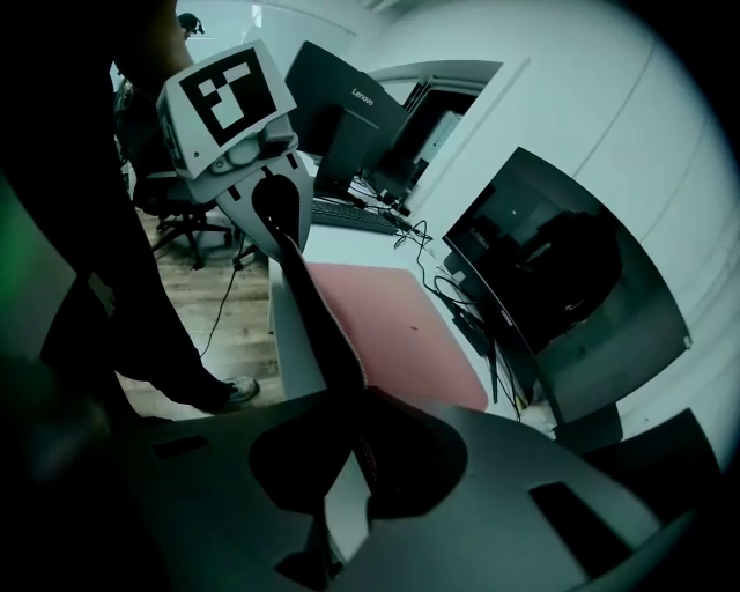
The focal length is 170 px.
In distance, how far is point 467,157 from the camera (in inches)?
23.66

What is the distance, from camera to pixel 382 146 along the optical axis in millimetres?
647

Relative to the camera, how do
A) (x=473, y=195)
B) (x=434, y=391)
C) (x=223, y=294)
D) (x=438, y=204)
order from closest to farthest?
1. (x=434, y=391)
2. (x=473, y=195)
3. (x=438, y=204)
4. (x=223, y=294)

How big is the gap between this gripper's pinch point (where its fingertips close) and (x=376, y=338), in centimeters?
18.4

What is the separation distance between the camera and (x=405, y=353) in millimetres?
297

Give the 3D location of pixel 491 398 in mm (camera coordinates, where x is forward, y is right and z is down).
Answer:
(328, 291, 232)

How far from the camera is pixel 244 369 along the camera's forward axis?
809 millimetres

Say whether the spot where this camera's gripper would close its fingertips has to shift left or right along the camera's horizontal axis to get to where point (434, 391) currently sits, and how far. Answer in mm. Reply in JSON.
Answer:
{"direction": "right", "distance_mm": 121}

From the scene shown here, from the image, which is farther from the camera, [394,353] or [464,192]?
[464,192]

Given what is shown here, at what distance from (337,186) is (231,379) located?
1043 mm

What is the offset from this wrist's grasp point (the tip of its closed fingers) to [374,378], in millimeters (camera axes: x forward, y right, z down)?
(134, 15, 61)

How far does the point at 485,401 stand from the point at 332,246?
1.624 ft

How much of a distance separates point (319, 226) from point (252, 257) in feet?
4.017

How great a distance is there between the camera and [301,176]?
0.496 ft

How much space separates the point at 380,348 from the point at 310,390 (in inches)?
5.08

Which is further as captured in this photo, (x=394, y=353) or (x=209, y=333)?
(x=209, y=333)

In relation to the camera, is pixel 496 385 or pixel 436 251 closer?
pixel 496 385

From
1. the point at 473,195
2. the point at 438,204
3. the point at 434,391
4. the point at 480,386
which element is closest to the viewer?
the point at 434,391

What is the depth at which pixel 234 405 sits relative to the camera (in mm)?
668

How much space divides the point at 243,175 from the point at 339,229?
364mm

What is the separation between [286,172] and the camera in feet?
0.454

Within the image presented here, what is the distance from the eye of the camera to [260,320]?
1031 mm

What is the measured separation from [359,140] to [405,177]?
0.369 meters

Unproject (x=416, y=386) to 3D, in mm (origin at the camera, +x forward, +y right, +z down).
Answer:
(263, 79, 142)

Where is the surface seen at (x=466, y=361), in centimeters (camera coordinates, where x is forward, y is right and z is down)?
(36.6, 23.0, 14.4)

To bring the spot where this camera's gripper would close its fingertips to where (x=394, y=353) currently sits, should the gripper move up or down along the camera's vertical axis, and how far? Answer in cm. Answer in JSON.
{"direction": "down", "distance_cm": 3.7}

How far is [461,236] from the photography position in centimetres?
47.5
